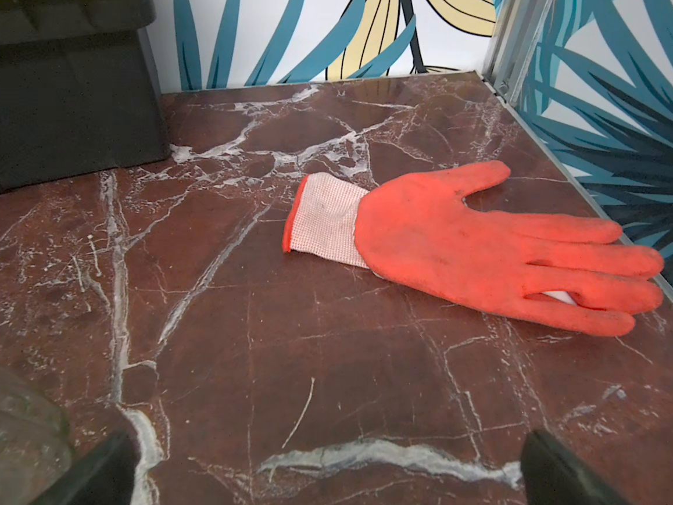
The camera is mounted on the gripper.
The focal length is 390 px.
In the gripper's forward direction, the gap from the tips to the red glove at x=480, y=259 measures 150 mm.
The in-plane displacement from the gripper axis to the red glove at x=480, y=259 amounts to 95 mm right and 39 mm down.
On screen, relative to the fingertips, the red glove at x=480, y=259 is higher.
